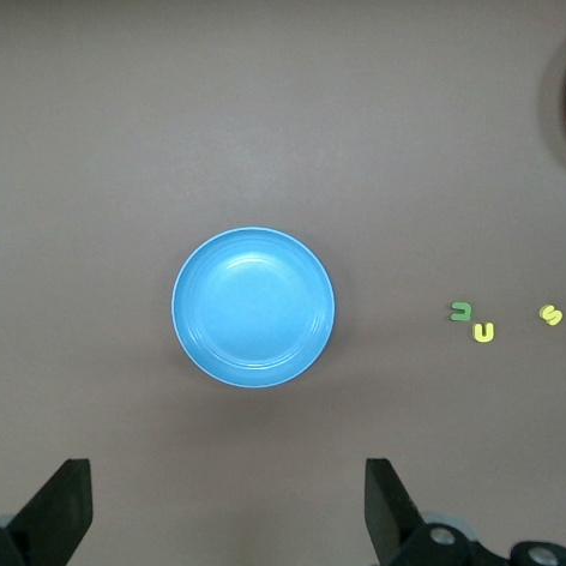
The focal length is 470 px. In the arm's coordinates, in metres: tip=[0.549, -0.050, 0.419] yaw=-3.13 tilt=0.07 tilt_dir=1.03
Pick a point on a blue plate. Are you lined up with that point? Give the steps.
Blue plate: at (253, 308)
Where the gripper would land: (264, 292)
Offset right in the image ~ -0.013 m
Offset up in the image ~ -0.020 m
Image right, in the arm's axes = (cos(yaw), sin(yaw)) = (cos(-3.13), sin(-3.13)) = (-1.000, -0.012)
Image up, in the arm's axes = (-sin(yaw), cos(yaw)) = (0.012, -1.000)
Move = offset right * image right + offset up * image up = -0.013 * (-1.000, -0.012) + (-0.020) * (0.012, -1.000) = (0.013, 0.020) m
New position = tip + move = (0.549, -0.050) + (0.013, 0.020) = (0.562, -0.030) m
Distance to move = sqrt(0.013**2 + 0.020**2) = 0.024 m
Lined up (within 0.02 m)? 0.024 >= 0.02, so no
